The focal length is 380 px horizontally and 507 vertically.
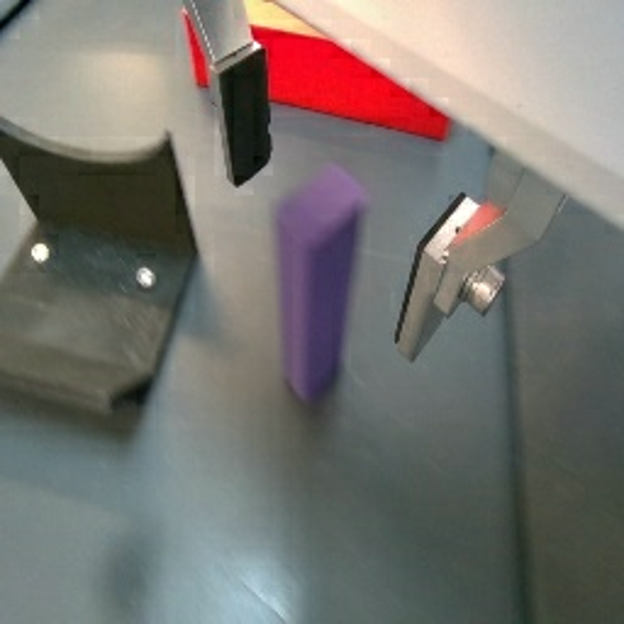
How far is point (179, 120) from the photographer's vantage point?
33.1cm

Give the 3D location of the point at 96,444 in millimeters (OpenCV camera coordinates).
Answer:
(-115, 55, 208)

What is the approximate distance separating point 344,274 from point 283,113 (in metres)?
0.208

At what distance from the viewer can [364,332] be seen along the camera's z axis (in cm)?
24.0

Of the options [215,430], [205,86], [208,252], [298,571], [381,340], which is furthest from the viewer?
[205,86]

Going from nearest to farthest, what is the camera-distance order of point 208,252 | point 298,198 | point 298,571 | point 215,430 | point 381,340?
1. point 298,198
2. point 298,571
3. point 215,430
4. point 381,340
5. point 208,252

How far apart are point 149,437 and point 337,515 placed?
107 millimetres

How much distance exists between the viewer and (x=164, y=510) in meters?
0.194

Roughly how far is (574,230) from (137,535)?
0.275 meters

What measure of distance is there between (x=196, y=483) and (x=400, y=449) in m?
0.111

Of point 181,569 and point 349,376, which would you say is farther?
point 349,376

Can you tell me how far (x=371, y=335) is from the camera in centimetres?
23.9

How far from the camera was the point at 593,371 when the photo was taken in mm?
187

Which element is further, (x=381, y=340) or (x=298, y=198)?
(x=381, y=340)

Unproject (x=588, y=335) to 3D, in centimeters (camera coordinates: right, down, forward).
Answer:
(14.7, 0.9, 19.6)

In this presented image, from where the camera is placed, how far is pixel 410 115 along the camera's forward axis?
31.5cm

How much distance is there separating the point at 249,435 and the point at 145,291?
0.328ft

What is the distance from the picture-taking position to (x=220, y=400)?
0.220 metres

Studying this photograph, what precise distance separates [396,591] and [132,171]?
220mm

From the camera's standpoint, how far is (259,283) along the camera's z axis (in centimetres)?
25.6

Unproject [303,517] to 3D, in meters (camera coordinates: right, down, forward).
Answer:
(-0.001, 0.079, 0.193)

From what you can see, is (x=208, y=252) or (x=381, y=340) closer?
(x=381, y=340)

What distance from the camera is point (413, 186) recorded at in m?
0.297
